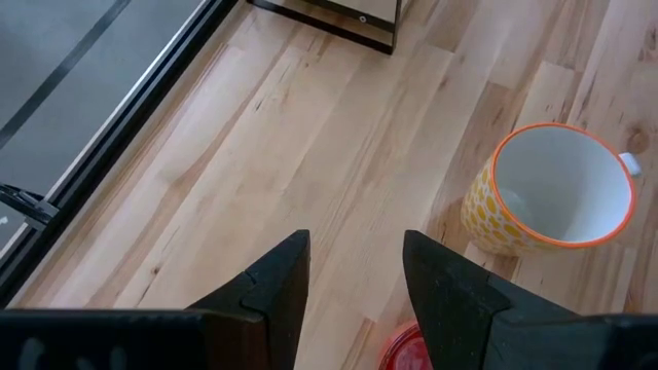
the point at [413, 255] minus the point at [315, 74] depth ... -11.2 in
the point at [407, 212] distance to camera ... 12.5 in
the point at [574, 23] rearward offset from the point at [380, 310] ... 3.3 in
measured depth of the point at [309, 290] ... 11.8 in
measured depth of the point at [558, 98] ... 13.6 in
